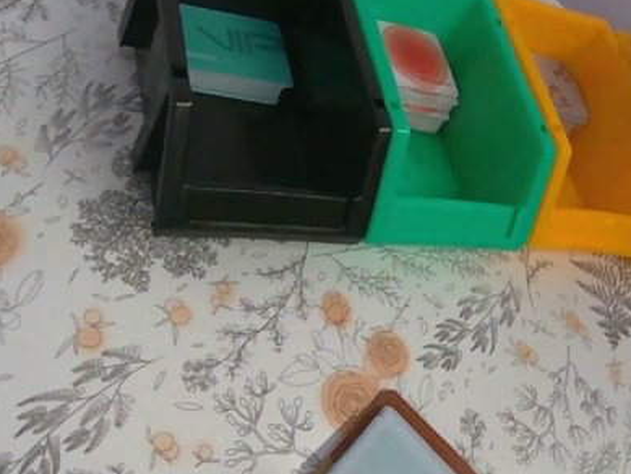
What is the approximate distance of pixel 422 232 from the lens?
1.363ft

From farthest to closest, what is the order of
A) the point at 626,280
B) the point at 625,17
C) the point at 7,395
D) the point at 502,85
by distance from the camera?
the point at 625,17 > the point at 626,280 > the point at 502,85 > the point at 7,395

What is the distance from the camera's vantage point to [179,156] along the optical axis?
1.088 feet

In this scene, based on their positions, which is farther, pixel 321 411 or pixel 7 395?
pixel 321 411

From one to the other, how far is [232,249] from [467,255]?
6.62 inches

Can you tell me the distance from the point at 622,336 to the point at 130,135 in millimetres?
361

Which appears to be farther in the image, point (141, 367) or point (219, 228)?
point (219, 228)

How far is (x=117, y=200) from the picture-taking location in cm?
37.3

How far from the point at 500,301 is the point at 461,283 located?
31mm

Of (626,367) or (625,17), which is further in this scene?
(625,17)

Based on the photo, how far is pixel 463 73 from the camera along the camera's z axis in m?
0.497

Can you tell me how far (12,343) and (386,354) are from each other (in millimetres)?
200

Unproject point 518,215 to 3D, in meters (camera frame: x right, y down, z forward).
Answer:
(0.126, -0.013, 0.442)

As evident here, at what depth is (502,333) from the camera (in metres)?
0.449

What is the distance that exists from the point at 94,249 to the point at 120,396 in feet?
0.256

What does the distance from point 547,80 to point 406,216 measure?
212mm

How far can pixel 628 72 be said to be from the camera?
1.742 ft

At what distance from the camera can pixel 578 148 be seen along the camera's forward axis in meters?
0.557

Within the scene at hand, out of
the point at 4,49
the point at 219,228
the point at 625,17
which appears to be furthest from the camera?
the point at 625,17

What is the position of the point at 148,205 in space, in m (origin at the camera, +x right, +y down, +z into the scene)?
(-0.090, -0.017, 0.380)

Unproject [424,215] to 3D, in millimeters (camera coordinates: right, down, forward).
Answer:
(63, -12, 411)

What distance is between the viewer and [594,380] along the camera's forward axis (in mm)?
465

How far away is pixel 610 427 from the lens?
44.8 centimetres
